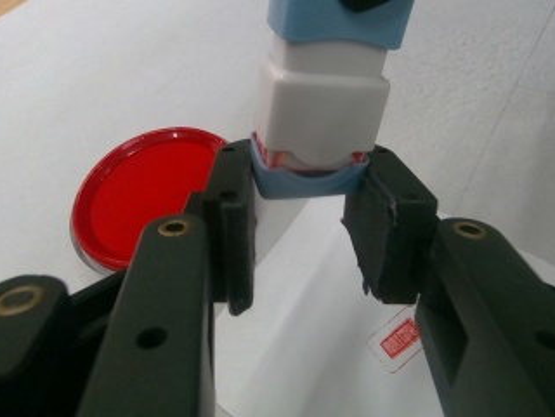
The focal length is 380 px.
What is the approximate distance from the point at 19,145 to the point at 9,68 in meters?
0.094

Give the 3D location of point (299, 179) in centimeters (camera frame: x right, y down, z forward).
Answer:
(0.5, -0.7, 8.9)

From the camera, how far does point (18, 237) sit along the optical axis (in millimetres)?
178

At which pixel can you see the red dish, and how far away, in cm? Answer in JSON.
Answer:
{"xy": [139, 191], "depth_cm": 16.7}

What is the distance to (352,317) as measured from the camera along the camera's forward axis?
0.136 metres

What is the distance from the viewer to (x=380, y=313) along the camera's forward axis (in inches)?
5.33

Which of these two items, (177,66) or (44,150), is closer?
(44,150)

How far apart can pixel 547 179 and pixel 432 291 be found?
0.119 m

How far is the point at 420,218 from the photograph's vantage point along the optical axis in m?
0.076

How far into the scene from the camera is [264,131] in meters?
0.088

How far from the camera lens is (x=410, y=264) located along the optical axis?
8.2cm

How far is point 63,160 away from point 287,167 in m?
0.167

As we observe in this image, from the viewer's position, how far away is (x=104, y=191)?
0.554 feet

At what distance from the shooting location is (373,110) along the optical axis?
0.086 metres

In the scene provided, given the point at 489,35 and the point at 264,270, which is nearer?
the point at 264,270

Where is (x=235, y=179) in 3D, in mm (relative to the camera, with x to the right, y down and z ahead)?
(-10, -7, 86)

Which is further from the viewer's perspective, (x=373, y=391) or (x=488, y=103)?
(x=488, y=103)

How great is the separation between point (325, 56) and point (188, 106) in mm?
152
